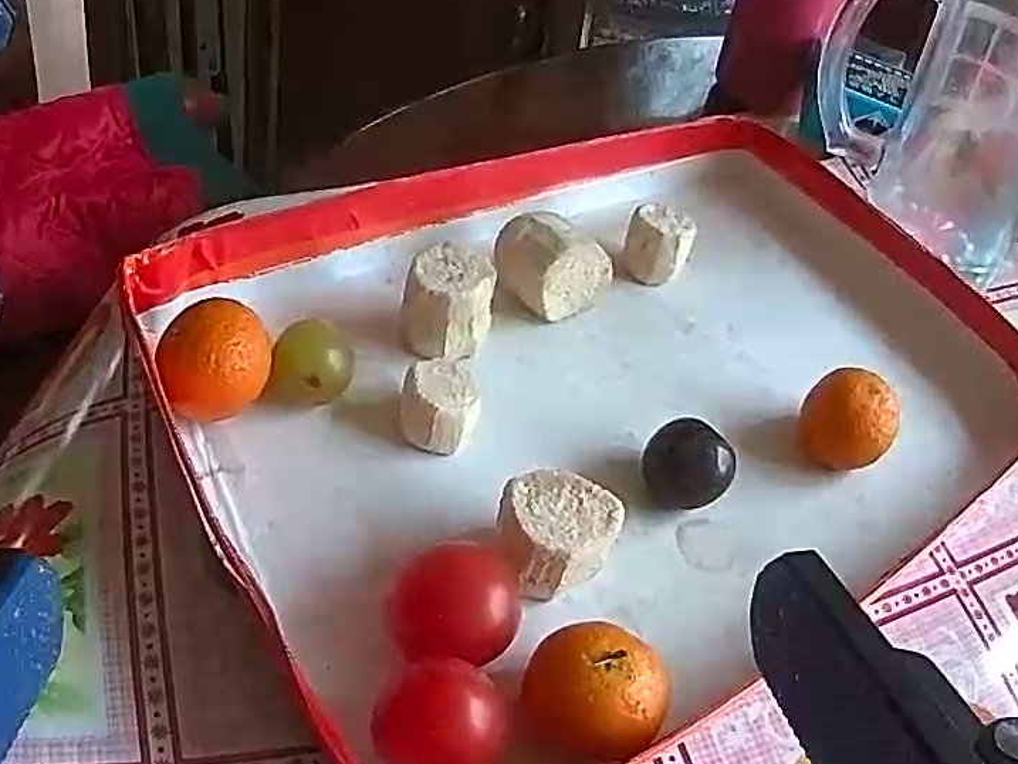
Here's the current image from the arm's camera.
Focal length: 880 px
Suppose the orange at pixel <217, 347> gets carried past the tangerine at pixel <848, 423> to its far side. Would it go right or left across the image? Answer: Right.
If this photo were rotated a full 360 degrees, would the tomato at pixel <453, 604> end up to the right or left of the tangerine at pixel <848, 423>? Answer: Left.
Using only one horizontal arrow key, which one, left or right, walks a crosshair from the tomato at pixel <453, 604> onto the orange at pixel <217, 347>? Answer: Left.
